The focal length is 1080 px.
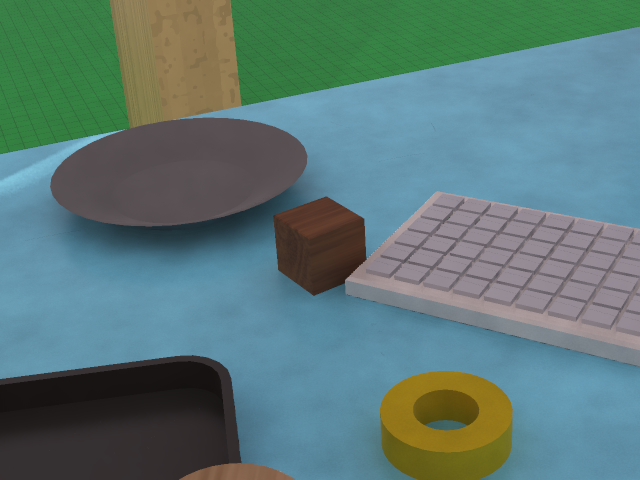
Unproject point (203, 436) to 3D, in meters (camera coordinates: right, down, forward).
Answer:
(-0.058, 0.099, 0.542)

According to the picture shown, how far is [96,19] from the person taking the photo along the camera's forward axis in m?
3.69

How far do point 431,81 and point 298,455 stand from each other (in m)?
0.52

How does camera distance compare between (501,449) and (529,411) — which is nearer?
(501,449)

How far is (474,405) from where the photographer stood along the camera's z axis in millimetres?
530

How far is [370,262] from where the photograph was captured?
26.13 inches

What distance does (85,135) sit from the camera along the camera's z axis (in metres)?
2.78

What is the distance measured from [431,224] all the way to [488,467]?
22.3cm

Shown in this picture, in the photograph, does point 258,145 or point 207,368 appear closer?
point 207,368

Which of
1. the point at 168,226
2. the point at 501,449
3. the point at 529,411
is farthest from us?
the point at 168,226

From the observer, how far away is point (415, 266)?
65.0cm

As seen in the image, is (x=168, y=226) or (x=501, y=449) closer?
(x=501, y=449)

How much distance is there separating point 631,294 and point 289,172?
0.27 metres

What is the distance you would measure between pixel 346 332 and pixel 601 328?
14.2 centimetres

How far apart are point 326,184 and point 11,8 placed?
11.075 ft

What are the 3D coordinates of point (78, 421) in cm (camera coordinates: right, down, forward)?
(-12.5, 9.4, 56.0)

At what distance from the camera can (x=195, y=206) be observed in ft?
2.53

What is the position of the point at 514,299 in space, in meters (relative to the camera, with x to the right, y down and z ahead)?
(0.110, 0.034, 0.614)

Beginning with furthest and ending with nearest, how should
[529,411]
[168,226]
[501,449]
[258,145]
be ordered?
[258,145], [168,226], [529,411], [501,449]

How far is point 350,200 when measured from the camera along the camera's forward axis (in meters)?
0.77

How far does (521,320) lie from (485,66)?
0.45 m

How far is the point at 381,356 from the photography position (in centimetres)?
59.9

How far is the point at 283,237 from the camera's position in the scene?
0.67 m
